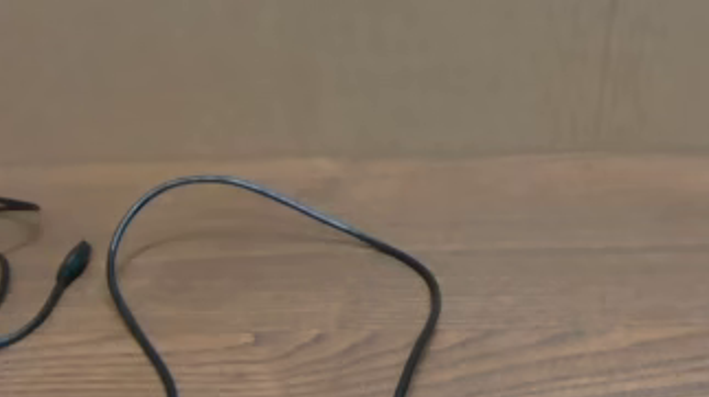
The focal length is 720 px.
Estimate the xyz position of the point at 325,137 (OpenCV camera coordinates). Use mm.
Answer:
(-24, -52, 627)

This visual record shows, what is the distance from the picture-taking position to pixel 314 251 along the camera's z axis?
484 mm

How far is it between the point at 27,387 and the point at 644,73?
0.502 m

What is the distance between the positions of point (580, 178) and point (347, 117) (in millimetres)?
201

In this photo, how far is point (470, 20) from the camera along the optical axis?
576 mm

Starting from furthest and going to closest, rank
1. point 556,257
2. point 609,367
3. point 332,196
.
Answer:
point 332,196, point 556,257, point 609,367

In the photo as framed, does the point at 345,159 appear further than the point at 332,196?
Yes

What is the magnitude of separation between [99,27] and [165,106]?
79 millimetres

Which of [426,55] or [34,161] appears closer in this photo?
[426,55]

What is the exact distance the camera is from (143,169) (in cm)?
62.6

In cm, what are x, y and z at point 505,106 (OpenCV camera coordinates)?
(12.9, -7.7, 60.3)

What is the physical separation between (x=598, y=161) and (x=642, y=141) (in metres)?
0.051

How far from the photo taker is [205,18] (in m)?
0.590

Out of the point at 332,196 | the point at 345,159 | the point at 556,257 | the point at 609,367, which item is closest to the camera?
the point at 609,367

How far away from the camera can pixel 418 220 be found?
515 mm

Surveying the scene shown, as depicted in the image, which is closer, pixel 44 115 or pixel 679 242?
pixel 679 242

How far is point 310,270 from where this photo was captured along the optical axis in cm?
46.1

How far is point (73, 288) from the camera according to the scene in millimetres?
460

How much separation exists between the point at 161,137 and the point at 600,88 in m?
0.377

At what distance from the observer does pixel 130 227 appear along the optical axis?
53.0cm

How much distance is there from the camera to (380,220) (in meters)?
0.518

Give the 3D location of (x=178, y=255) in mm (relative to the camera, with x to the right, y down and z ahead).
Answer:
(-118, 39, 489)

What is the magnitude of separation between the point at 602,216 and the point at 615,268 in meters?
0.070
